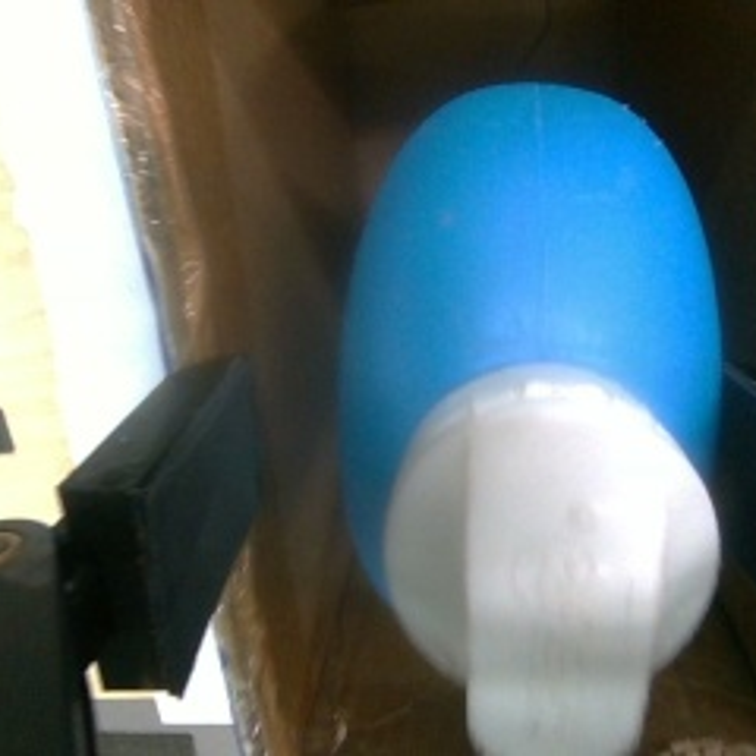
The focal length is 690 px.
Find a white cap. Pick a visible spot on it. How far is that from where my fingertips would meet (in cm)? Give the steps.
Where the fingertips would meet: at (471, 424), depth ~ 11.4 cm
White cap: at (552, 530), depth ~ 5.2 cm
Forward = object depth - fingertip depth = 5.2 - 11.4 = -6.2 cm
Right of the fingertips ~ 0.1 cm
Down from the fingertips ~ 0.4 cm
Distance = sqrt(forward**2 + right**2 + down**2) = sqrt((-6.2)**2 + 0.1**2 + 0.4**2) = 6.2 cm
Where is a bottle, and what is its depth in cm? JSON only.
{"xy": [530, 370], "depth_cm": 6.0}
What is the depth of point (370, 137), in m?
0.23
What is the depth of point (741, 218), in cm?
12.7
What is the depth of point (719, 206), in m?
0.13
